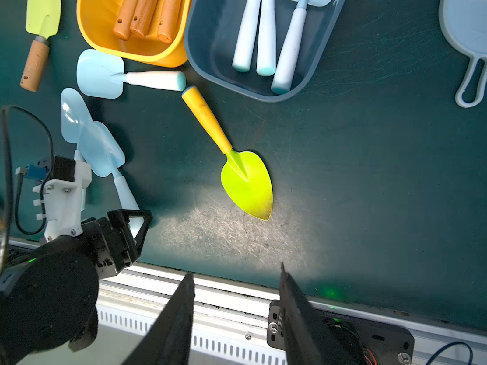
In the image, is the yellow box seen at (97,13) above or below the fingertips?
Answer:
above
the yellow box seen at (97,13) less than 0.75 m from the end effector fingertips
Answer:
yes
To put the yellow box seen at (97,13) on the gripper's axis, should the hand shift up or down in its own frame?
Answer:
up
